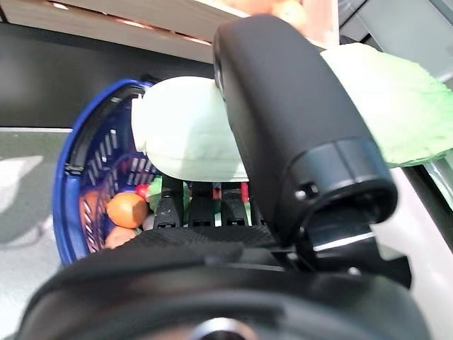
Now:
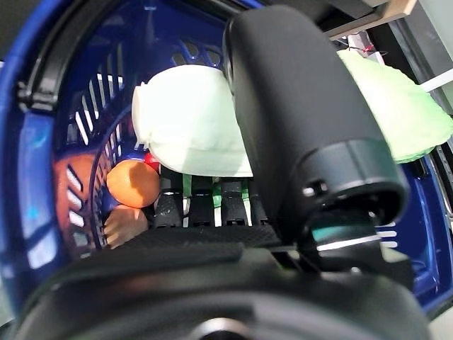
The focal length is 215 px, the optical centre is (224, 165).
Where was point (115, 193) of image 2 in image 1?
[113, 217]
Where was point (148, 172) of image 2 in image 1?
[138, 201]
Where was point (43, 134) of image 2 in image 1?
[75, 183]
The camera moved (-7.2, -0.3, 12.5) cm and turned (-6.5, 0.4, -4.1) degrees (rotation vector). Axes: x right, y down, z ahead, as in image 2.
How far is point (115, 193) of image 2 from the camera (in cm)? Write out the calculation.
In image 1: (113, 217)
Lens distortion: small
With the camera's turn undone = (113, 217) rotated by (6.5, -0.4, 4.1) degrees = (111, 184)
Parallax in y = 184 − 193 = -9 px, too small to triangulate
Depth ≈ 35.8 cm
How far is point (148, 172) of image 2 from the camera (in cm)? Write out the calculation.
In image 1: (138, 201)
Lens distortion: small
With the camera's turn undone = (138, 201) rotated by (6.5, -0.4, 4.1) degrees = (136, 170)
Parallax in x = 136 − 148 = -12 px
Pixels from centre = 136 − 224 = -88 px
Depth = (focal length × move right − pixels from centre × move ahead) ÷ parallax = (215 × (-7.2) − (-88) × 12.5) ÷ (-12) = (-1548 − (-1100)) ÷ (-12) = -448 ÷ (-12) = 37.3 cm
